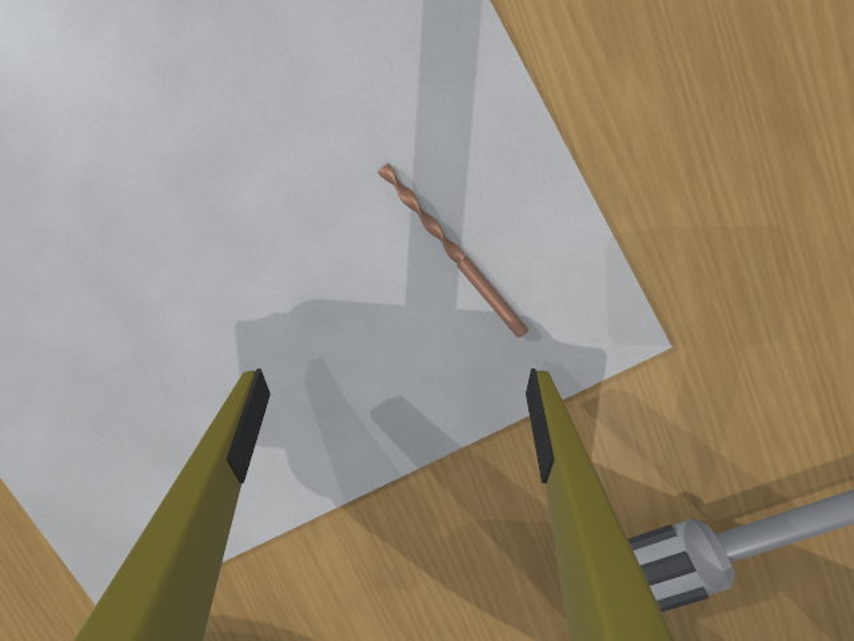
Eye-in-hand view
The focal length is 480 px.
| the drill bit at pixel 457,255 L/R of the jaws | Right. |
| the drill bit at pixel 457,255 distance along gripper axis | 3.0 centimeters. |
| gripper tip distance to the screwdriver at pixel 707,557 | 10.5 centimeters. |
| fingertips to point 850,261 | 13.4 centimeters. |
| end effector to point 602,183 axial | 4.1 centimeters. |
| point 602,183 horizontal side vs hand | Right. |
| point 595,30 depth | 13.3 centimeters. |
